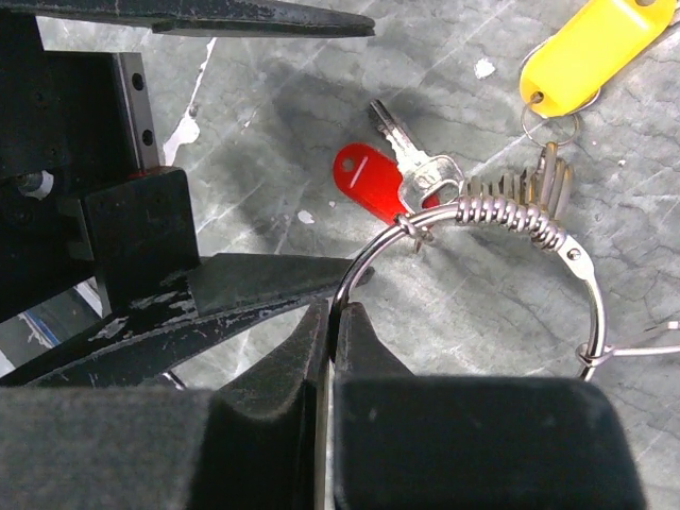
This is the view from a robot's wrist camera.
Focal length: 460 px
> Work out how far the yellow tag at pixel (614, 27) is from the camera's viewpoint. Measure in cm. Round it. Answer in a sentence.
From the viewpoint of this photo, the yellow tag at pixel (614, 27) is 13 cm away.
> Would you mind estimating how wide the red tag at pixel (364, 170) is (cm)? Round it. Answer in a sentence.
The real-world width of the red tag at pixel (364, 170) is close to 2 cm.
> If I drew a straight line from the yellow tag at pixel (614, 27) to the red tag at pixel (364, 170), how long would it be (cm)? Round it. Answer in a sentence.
From the yellow tag at pixel (614, 27) to the red tag at pixel (364, 170) it is 10 cm.
